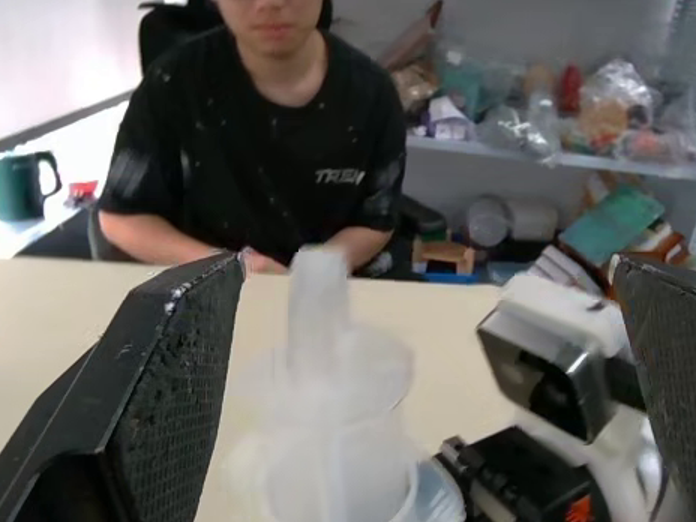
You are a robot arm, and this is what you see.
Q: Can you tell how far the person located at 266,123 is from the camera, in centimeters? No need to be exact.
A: 88 centimeters.
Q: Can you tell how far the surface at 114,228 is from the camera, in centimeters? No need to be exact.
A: 96 centimeters.
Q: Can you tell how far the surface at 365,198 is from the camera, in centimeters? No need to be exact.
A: 97 centimeters.
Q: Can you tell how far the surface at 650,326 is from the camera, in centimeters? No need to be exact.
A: 9 centimeters.
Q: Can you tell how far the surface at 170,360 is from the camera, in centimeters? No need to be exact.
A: 7 centimeters.
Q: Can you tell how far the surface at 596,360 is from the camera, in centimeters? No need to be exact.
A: 18 centimeters.
